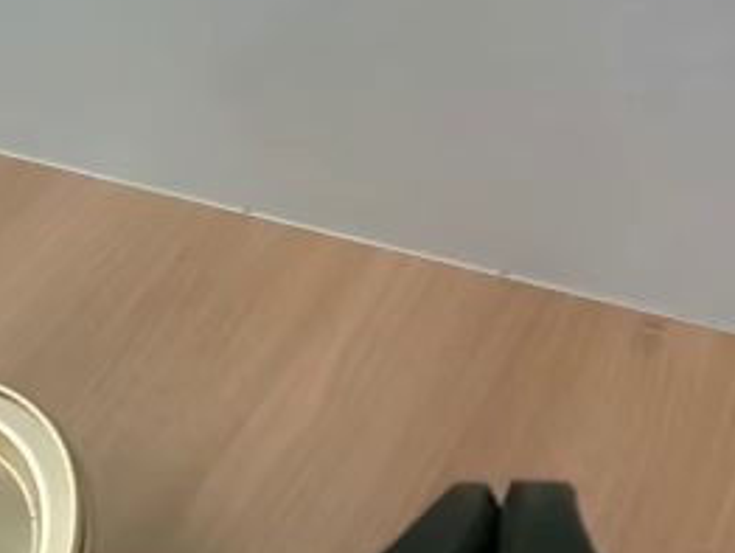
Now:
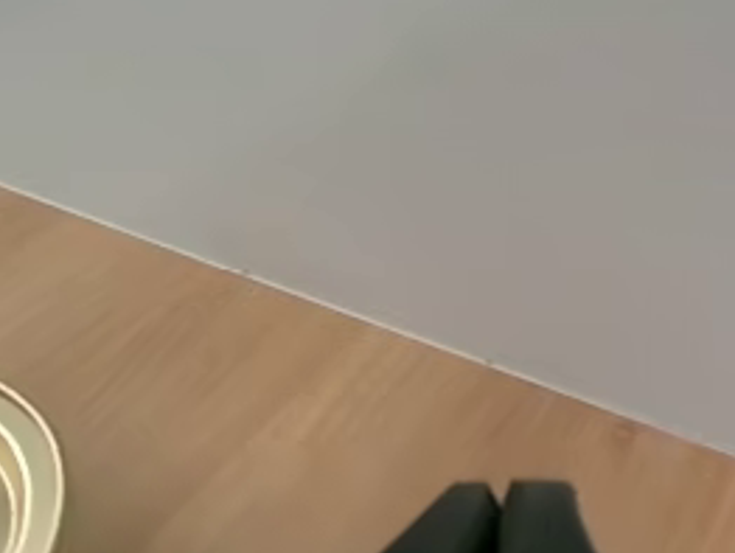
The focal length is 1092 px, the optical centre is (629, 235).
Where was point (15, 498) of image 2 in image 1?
[32, 502]
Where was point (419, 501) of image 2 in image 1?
[450, 430]
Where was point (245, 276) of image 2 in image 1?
[247, 213]
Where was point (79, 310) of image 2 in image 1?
[87, 273]
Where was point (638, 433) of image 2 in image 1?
[665, 329]
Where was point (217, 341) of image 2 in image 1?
[227, 287]
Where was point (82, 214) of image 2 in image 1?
[76, 170]
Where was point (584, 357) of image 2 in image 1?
[599, 259]
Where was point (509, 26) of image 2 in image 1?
out of view
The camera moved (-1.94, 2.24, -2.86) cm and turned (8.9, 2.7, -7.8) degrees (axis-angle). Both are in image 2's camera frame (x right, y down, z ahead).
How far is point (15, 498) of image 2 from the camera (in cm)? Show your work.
Same point in image 1: (32, 502)
Lens distortion: too large to triangulate
Depth ≈ 33.2 cm
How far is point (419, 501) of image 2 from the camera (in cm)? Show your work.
Same point in image 1: (450, 430)
Lens distortion: small
Without the rotation = (450, 430) rotated by (-8.9, -2.7, 7.8) degrees = (350, 582)
Parallax in y = 582 − 501 = 81 px
Pixels from centre = 582 − 235 = 347 px
Depth = (focal length × move down − pixels from centre × move ahead) ÷ parallax = (1092 × 2.24 − 347 × (-2.86)) ÷ 81 = (2446.08 − (-992.42)) ÷ 81 = 3438.5 ÷ 81 = 42.5 cm
